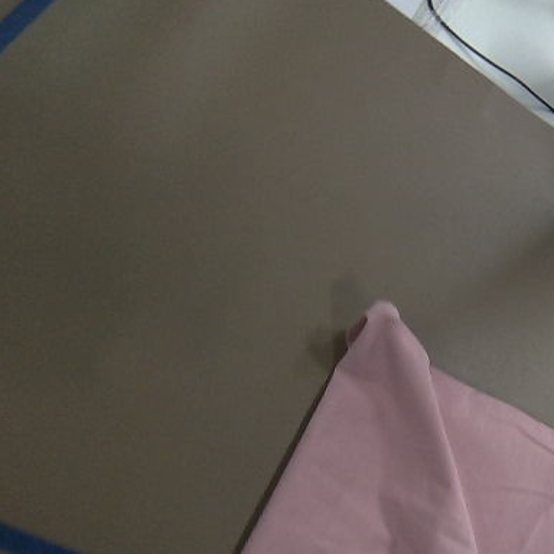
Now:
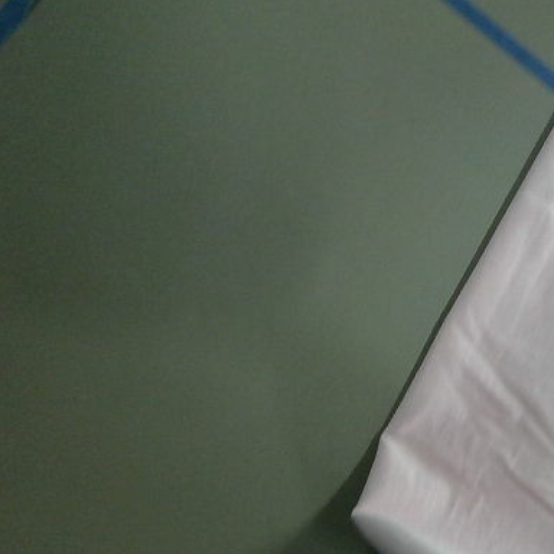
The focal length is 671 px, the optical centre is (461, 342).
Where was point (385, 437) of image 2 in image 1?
out of view
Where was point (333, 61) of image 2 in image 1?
out of view
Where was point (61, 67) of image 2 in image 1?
out of view
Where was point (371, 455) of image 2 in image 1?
out of view
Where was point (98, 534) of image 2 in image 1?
out of view
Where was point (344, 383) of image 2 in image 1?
out of view
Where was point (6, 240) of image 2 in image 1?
out of view
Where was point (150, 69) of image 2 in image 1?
out of view
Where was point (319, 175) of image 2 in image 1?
out of view
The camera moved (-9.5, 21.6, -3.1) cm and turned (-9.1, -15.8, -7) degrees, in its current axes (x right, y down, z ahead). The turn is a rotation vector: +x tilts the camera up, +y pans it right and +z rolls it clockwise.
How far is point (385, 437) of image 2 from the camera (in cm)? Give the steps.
In image 1: out of view, so can't triangulate
Estimated depth: about 32.0 cm
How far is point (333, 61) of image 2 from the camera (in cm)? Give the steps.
In image 1: out of view, so can't triangulate
Estimated depth: about 33.2 cm
